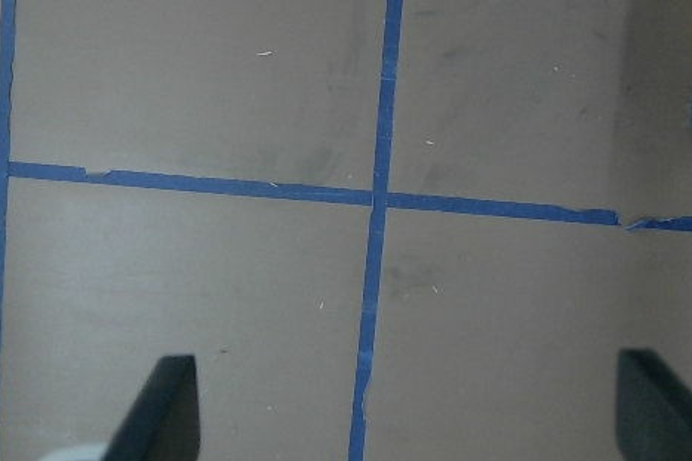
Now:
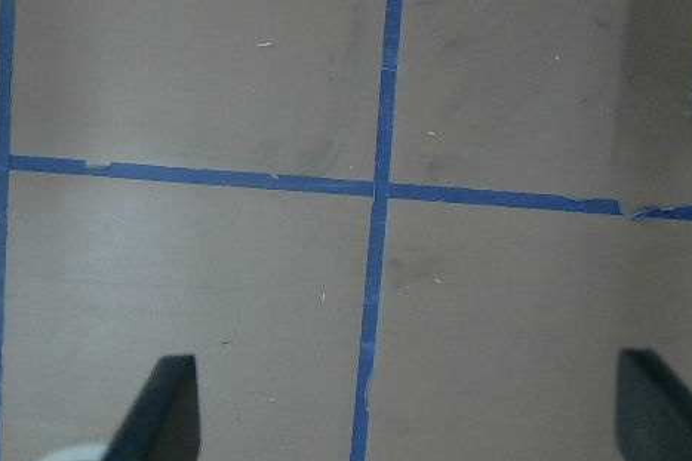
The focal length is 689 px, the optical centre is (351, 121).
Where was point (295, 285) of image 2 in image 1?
[293, 293]
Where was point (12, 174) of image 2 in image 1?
[11, 180]
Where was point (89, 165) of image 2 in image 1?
[89, 172]
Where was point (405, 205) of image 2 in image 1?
[403, 214]
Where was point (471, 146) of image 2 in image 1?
[470, 155]
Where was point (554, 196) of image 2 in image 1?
[553, 206]
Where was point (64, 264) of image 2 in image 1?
[63, 271]
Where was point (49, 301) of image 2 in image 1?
[47, 308]
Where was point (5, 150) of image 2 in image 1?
[4, 157]
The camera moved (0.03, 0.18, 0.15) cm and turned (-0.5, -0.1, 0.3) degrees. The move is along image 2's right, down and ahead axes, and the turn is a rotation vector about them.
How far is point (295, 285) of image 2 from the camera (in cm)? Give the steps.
In image 1: (293, 293)
Lens distortion: small
Without the rotation = (293, 293) rotated by (0.5, 0.1, -0.3) degrees = (295, 287)
Disparity in y = 287 − 285 = 2 px, too small to triangulate
Estimated depth ≈ 44.7 cm
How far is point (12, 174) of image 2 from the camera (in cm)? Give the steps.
In image 1: (11, 180)
Lens distortion: small
Without the rotation = (11, 180) rotated by (0.5, 0.1, -0.3) degrees = (13, 176)
Disparity in y = 176 − 174 = 2 px, too small to triangulate
Estimated depth ≈ 44.4 cm
